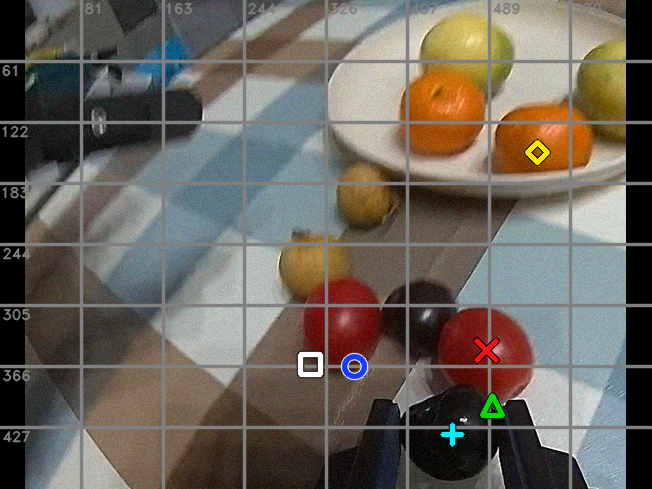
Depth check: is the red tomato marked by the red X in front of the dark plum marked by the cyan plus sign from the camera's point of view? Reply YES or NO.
NO.

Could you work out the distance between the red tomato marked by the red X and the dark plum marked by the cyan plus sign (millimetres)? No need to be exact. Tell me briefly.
Straight line: 32 mm.

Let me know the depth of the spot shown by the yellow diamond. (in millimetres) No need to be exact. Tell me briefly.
It's about 169 mm away.

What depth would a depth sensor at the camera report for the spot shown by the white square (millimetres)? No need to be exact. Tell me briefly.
Estimated at 178 mm.

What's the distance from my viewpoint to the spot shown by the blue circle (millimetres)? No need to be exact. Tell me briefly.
Estimated at 170 mm.

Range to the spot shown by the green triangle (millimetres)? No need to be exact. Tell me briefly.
I'd estimate 110 mm.

